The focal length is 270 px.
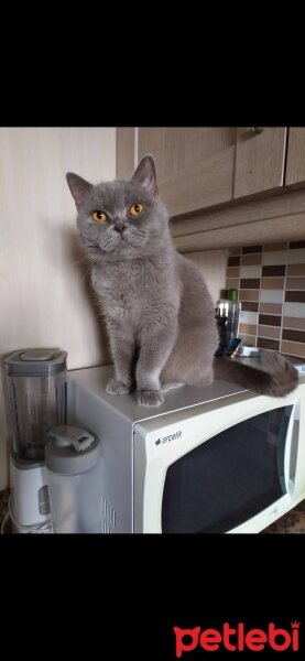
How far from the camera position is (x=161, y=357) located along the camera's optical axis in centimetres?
52

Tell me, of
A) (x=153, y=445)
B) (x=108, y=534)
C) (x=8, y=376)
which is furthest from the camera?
(x=8, y=376)

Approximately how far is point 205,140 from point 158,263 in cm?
31

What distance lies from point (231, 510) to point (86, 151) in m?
0.94

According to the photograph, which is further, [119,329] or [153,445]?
[119,329]

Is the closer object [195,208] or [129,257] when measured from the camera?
[129,257]

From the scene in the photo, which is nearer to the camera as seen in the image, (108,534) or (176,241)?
(108,534)

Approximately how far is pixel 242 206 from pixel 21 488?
0.74 metres

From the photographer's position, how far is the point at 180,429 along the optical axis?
0.42m

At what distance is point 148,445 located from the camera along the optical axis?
0.38m

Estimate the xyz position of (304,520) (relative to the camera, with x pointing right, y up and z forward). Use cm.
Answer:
(36, -44, 63)

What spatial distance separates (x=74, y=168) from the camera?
0.72 meters

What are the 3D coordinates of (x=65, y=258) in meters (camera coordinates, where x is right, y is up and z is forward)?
(-0.23, 0.19, 0.72)

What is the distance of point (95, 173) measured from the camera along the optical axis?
2.50ft

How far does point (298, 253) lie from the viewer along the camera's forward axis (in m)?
0.85

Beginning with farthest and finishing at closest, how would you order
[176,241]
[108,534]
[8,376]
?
[176,241], [8,376], [108,534]

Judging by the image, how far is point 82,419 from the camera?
570mm

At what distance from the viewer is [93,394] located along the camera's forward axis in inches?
21.1

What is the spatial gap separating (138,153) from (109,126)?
0.31ft

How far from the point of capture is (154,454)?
382mm

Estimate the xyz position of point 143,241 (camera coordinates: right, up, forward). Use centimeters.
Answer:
(-2, 16, 48)

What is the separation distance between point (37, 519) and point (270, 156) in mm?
830

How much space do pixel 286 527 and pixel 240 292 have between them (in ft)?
2.40
